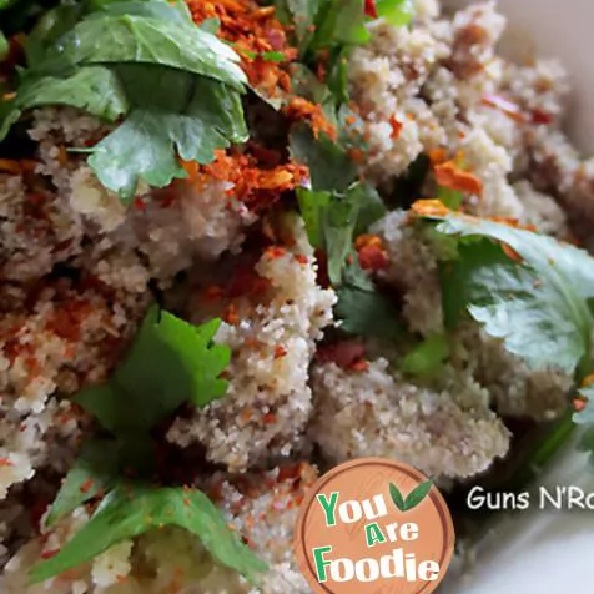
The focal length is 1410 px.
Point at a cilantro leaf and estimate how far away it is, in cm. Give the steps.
Location: (145, 518)
Edge pixels: (33, 568), (225, 525)
Span in pixels = sqrt((225 - 33)^2 + (568 - 525)^2) = 197 px
Physical span: about 2.7 cm
Distance = focal length * physical span / span in pixels = 1410 * 2.7 / 197 = 19.3 cm
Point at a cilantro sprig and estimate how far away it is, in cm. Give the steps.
Location: (130, 447)
Edge pixels: (102, 552), (175, 317)
Span in pixels = sqrt((175 - 102)^2 + (552 - 317)^2) = 246 px
Physical span: about 3.5 cm
Distance = focal length * physical span / span in pixels = 1410 * 3.5 / 246 = 20.1 cm
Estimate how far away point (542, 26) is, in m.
0.30
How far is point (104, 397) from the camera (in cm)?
20.4
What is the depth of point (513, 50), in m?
0.30
